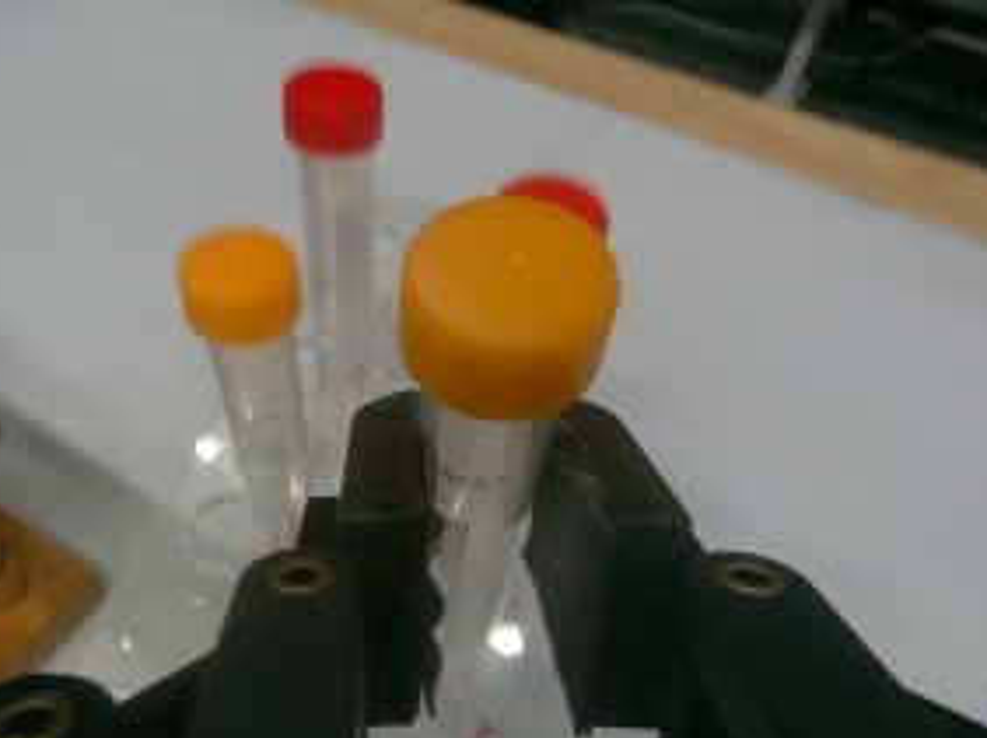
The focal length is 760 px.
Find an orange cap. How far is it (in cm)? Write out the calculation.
Pixel: (512, 271)
Edges: (509, 197), (509, 417)
Span in pixels = 417 - 197 = 220 px
Physical span ≈ 1.8 cm
Depth = focal length · physical span / span in pixels = 760 · 1.8 / 220 = 6.2 cm
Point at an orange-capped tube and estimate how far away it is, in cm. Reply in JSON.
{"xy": [239, 264], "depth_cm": 12.9}
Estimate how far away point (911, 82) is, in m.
1.65
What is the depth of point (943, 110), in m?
1.58
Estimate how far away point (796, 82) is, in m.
1.51
